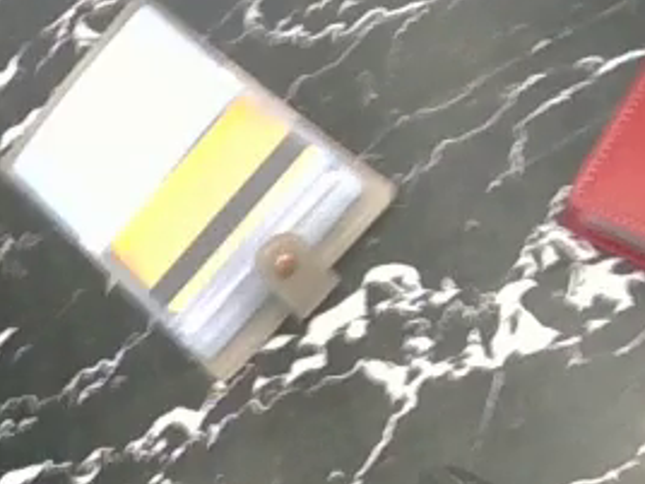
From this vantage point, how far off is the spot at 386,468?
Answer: 39.9 centimeters
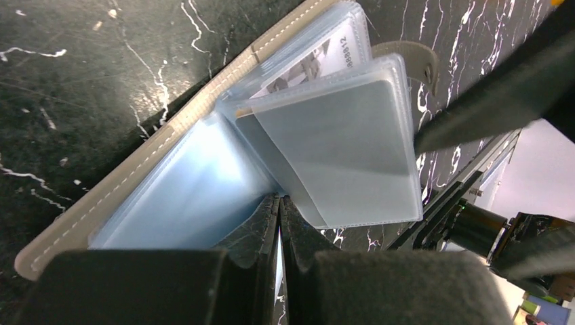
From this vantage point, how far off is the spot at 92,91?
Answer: 8.4 centimeters
